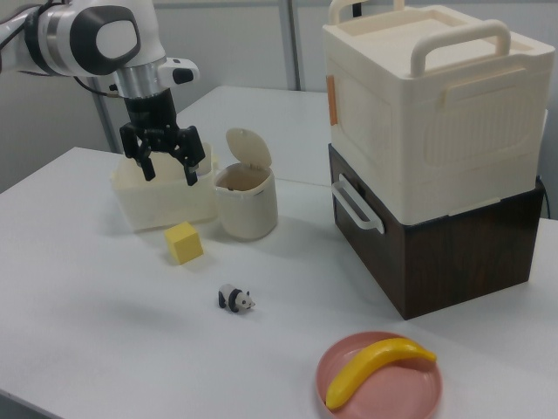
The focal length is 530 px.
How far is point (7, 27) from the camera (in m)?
0.72
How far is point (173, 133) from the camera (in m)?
0.86
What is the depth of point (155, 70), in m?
0.80
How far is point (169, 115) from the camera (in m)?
0.85
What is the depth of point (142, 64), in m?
0.79
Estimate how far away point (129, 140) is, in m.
0.91
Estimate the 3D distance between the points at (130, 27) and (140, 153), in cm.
23.6
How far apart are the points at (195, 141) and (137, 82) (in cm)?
13.1
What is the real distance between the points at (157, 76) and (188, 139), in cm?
10.8
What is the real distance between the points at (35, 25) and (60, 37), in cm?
5.5
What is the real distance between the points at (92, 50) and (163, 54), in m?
0.15
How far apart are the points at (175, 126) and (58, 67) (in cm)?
20.3
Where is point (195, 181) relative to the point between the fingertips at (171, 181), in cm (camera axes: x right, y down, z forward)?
4.8, 0.2, -2.9
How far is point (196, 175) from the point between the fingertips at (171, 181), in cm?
5.7
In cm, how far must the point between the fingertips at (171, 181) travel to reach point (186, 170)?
5.7
